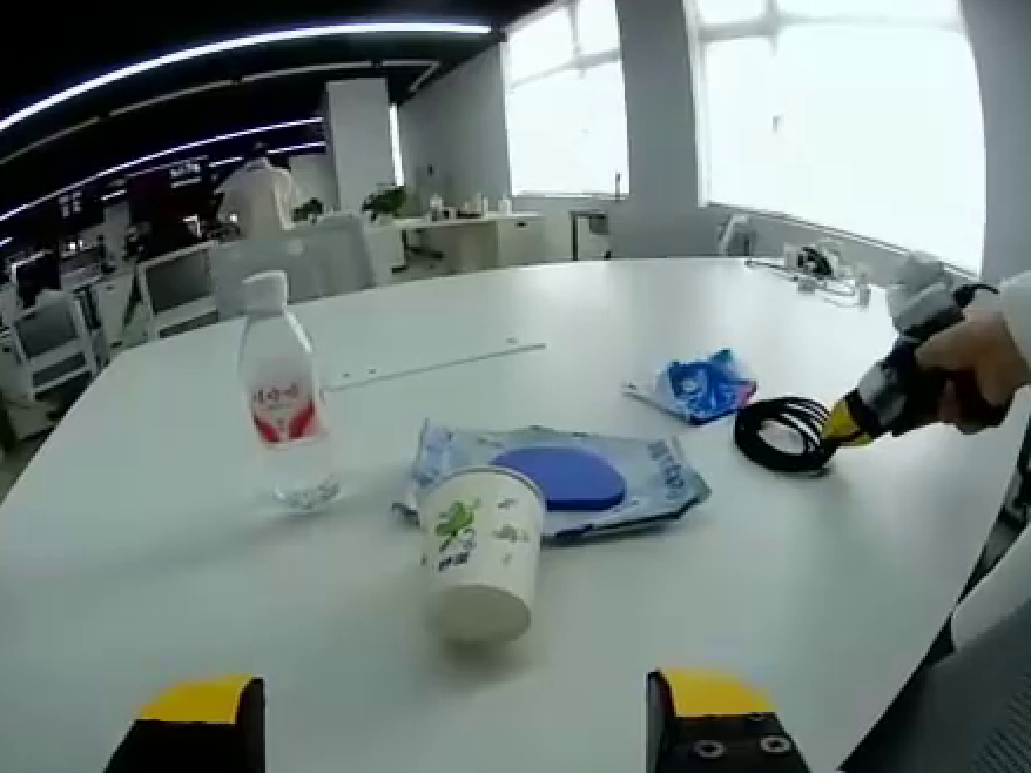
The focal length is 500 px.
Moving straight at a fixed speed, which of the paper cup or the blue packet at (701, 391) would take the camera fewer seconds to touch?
The paper cup
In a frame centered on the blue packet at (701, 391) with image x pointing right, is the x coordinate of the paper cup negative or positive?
Negative
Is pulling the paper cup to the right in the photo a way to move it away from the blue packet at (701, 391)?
No
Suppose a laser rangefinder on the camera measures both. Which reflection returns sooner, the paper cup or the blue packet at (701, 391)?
The paper cup
